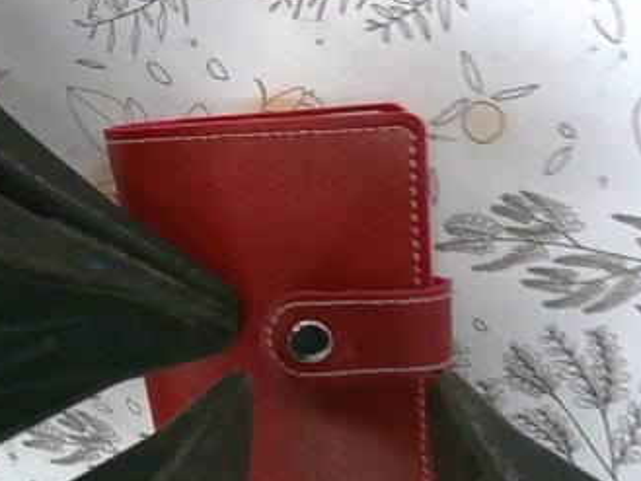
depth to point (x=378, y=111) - 6.7 inches.
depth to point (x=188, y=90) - 7.6 inches.
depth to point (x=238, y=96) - 7.4 inches.
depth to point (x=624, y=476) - 7.2 inches.
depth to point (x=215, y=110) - 7.5 inches.
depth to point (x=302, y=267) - 7.0 inches.
